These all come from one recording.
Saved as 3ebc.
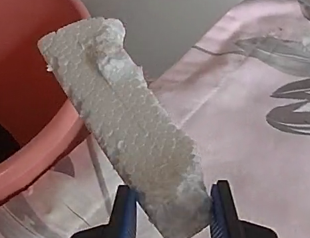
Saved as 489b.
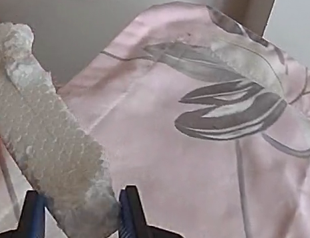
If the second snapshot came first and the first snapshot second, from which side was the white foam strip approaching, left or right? left
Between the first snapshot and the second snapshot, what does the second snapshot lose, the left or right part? left
